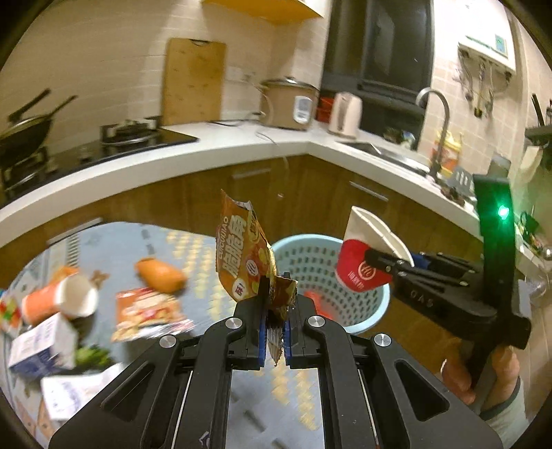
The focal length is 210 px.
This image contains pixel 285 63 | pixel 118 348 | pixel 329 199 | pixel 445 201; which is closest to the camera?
pixel 118 348

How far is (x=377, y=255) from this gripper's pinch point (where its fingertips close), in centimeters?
11.6

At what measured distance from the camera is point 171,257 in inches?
11.56

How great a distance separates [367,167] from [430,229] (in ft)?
0.896

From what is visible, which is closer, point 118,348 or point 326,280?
point 118,348

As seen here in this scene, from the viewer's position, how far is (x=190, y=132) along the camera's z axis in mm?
642

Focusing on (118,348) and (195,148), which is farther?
(195,148)

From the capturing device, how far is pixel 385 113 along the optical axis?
3.190 ft

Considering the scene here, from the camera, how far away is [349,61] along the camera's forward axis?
0.977 m

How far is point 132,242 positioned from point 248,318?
12.53 inches

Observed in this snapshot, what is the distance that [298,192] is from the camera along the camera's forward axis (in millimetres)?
841

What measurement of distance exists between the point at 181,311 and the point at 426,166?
1142 mm

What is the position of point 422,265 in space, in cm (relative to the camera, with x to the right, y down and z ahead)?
(14.6, 3.6, 17.3)

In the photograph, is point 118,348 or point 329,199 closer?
point 118,348

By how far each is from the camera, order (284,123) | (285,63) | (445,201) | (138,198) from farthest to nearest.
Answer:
1. (285,63)
2. (284,123)
3. (445,201)
4. (138,198)

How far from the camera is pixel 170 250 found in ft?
1.002

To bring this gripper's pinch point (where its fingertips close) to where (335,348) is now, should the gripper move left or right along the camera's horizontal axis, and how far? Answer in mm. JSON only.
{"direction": "right", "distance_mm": 21}

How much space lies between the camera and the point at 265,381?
0.573 ft

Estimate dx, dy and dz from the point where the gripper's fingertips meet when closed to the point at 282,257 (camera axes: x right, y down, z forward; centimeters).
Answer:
(1.6, 3.1, 36.1)

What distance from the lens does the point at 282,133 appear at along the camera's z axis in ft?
2.503

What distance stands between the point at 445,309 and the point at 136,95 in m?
1.092

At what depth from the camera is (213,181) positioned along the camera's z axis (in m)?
0.526

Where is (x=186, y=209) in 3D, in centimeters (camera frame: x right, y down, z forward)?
(-22.9, -4.9, 50.5)

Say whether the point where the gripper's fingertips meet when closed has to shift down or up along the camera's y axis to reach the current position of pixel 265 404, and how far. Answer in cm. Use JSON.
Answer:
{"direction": "down", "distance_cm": 13.4}

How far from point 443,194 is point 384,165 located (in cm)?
21.3

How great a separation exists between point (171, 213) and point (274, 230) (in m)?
0.458

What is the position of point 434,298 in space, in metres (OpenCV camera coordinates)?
(0.102, 0.044, 0.103)
